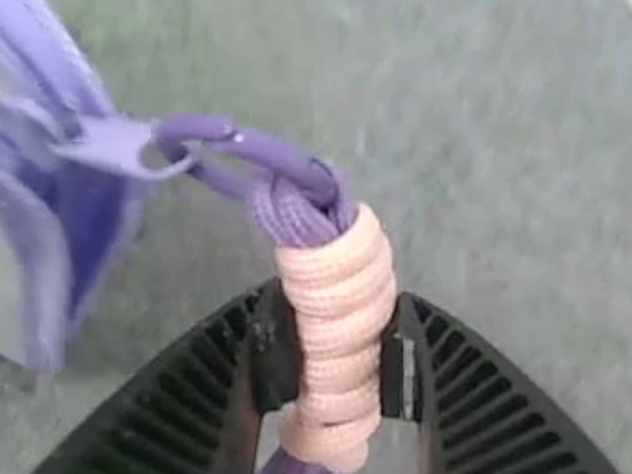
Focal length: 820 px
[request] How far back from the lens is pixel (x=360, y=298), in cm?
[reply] 12.9 cm
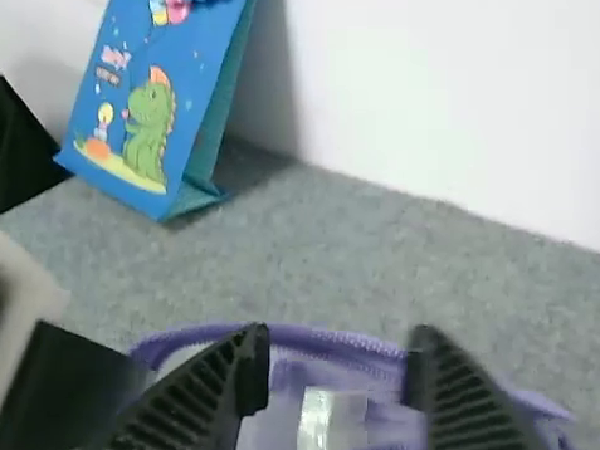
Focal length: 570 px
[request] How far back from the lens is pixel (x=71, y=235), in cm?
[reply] 51.9 cm
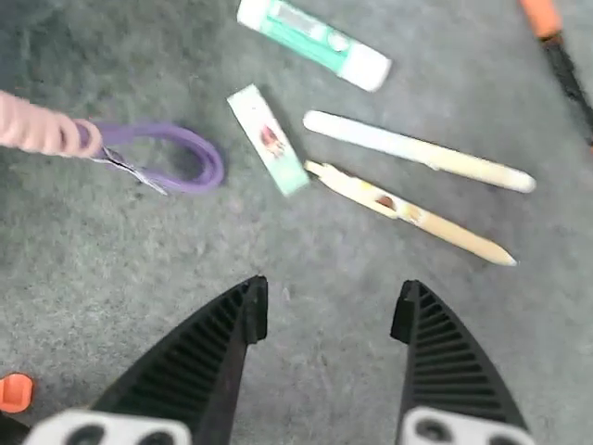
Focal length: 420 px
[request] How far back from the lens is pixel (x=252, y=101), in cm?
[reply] 23.3 cm
